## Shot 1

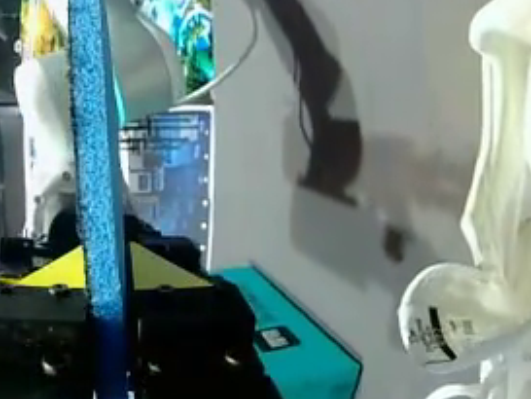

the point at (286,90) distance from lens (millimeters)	625
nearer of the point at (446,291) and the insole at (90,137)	insole at (90,137)
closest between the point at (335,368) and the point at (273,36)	point at (335,368)
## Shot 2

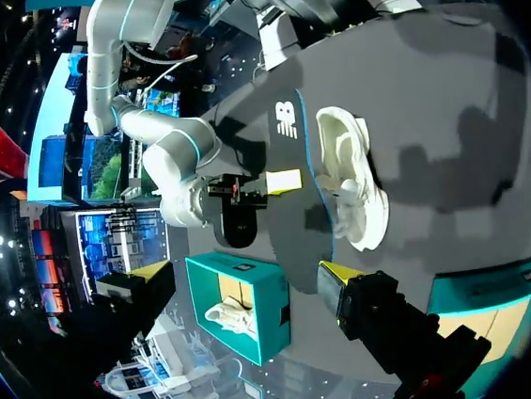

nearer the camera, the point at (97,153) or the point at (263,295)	point at (263,295)
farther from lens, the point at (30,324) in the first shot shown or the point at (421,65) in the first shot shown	point at (421,65) in the first shot shown
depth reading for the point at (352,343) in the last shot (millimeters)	394
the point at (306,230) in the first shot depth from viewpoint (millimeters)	602
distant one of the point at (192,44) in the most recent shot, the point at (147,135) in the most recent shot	point at (192,44) in the most recent shot
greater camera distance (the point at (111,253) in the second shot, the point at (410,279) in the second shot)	point at (111,253) in the second shot
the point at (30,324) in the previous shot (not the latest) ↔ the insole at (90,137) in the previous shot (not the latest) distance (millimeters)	40
